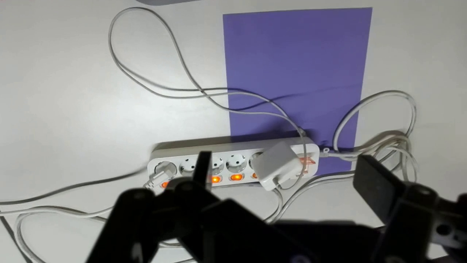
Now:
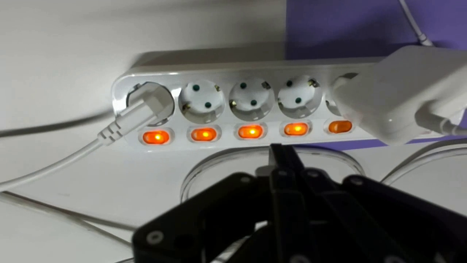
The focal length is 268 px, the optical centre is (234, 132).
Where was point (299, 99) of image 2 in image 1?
[238, 162]
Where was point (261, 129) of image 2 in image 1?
[219, 178]
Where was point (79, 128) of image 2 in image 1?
[125, 179]
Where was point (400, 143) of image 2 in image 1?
[270, 189]
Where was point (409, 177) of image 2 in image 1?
[306, 194]
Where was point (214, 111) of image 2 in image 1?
hidden
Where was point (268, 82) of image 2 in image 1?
[220, 158]
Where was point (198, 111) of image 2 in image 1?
[188, 170]
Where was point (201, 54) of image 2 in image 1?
[188, 141]
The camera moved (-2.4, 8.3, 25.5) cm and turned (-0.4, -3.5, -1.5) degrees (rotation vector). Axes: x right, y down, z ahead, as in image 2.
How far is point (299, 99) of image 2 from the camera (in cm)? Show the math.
Match in image 1: (238, 162)
Lens distortion: small
Corrected for the turn = (238, 162) rotated by (0.4, 3.5, 1.5) degrees = (254, 160)
Shift in y = 160 - 99 = 61 px
Pixels from centre = 160 - 132 = 28 px
Depth = (focal length * move down - pixels from centre * move ahead) / shift = (268 * 8.3 - 28 * 25.5) / 61 = (2224.4 - 714) / 61 = 1510.4 / 61 = 24.8 cm
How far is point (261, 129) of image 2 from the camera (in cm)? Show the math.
Match in image 1: (219, 178)
Lens distortion: small
Corrected for the turn = (219, 178) rotated by (0.4, 3.5, 1.5) degrees = (234, 176)
Shift in y = 176 - 129 = 47 px
Pixels from centre = 176 - 132 = 44 px
Depth = (focal length * move down - pixels from centre * move ahead) / shift = (268 * 8.3 - 44 * 25.5) / 47 = (2224.4 - 1122) / 47 = 1102.4 / 47 = 23.5 cm
